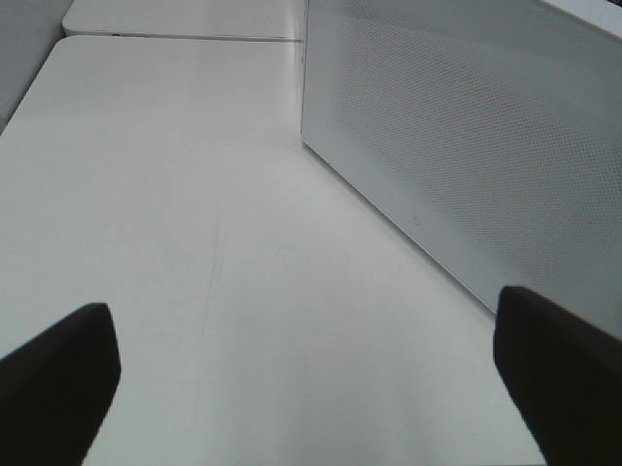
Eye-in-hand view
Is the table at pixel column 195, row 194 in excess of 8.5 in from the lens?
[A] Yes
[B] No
A
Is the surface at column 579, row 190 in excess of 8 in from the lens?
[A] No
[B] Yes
B
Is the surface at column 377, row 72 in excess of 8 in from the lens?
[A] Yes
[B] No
A
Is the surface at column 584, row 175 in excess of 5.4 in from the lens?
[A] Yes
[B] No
A
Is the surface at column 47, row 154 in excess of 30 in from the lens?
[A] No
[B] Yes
A
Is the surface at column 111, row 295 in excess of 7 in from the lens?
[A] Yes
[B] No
A
